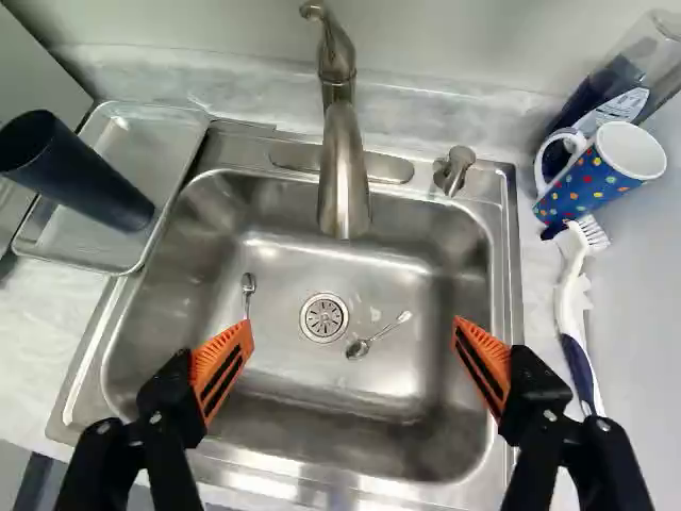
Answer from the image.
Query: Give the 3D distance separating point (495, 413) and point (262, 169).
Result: 47.3 cm
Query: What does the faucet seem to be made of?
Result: It seems to be made of metal with a brushed, silvery finish.
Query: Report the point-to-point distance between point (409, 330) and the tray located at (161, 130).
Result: 60.9 cm
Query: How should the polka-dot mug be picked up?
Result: Grip it gently by its handle or around its body, taking care not to knock the brush and bottle close to it.
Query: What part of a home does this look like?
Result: It looks like a kitchen sink area with a pale, marble-look countertop around it.
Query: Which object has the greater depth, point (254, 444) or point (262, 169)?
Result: point (262, 169)
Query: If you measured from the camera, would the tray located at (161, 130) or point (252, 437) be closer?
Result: point (252, 437)
